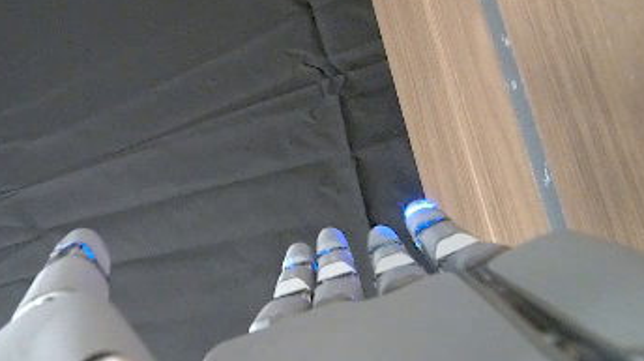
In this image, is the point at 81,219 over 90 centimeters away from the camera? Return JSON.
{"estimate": false}
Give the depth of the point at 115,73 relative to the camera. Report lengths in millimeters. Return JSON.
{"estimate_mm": 690}
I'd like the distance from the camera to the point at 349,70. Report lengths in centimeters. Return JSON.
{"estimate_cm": 63.5}
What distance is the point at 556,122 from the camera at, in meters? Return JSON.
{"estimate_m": 0.240}
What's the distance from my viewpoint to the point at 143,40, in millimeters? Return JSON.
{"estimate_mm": 692}
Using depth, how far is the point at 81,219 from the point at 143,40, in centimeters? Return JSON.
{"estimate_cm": 31.7}
